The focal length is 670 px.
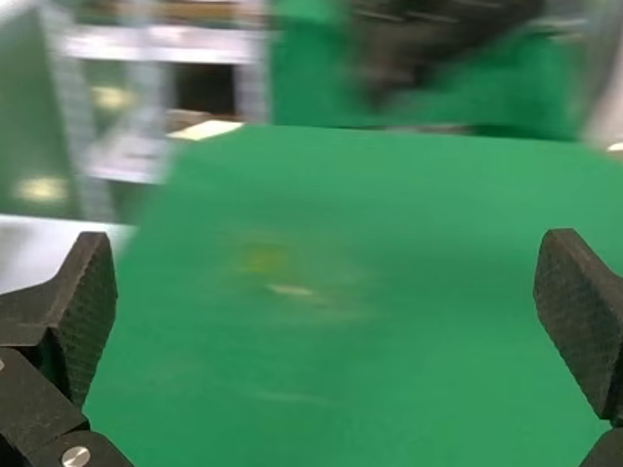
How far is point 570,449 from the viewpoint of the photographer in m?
0.456

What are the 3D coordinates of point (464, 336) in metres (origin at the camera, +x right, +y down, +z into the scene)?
(0.121, 0.081, 0.539)

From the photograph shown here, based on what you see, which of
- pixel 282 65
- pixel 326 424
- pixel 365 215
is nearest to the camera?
pixel 326 424

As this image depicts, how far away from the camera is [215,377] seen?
1.634ft

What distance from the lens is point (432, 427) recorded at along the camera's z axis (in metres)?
0.468

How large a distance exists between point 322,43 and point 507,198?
0.561m

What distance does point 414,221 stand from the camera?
0.668 meters

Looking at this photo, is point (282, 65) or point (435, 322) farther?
point (282, 65)

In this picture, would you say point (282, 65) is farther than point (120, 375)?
Yes

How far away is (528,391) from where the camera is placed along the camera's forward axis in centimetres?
49.7

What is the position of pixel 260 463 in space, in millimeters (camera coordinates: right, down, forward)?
(-34, 150, 441)

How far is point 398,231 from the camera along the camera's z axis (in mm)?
651

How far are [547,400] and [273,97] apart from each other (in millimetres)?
848

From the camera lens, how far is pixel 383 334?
0.539 metres

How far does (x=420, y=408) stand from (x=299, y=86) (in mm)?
818

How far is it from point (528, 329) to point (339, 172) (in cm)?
28.0

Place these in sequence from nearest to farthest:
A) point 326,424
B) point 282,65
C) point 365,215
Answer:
point 326,424
point 365,215
point 282,65

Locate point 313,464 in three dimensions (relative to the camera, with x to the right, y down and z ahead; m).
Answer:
(0.000, 0.151, 0.441)

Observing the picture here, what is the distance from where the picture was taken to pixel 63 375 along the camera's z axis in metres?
0.121

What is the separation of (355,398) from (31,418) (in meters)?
0.409

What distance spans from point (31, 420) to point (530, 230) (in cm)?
61.9

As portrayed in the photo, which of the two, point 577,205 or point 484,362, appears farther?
point 577,205

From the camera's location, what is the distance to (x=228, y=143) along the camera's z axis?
79.0 cm
